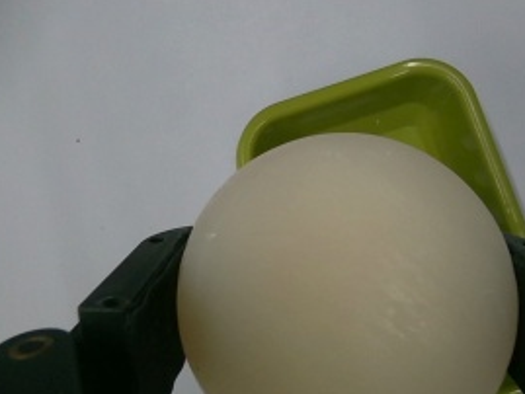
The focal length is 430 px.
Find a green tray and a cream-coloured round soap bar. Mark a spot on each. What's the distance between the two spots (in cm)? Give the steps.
Green tray: at (410, 102), depth ≈ 17.3 cm
Cream-coloured round soap bar: at (348, 293), depth ≈ 7.0 cm
Gap across the image ≈ 7.3 cm
Depth gap = 17.3 − 7.0 = 10.3 cm
Straight-line distance = √(gap across the image² + depth gap²) = √(7.3² + 10.3²) = 12.6 cm
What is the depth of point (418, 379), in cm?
7.0
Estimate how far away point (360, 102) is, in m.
0.166
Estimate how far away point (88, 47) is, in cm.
21.2
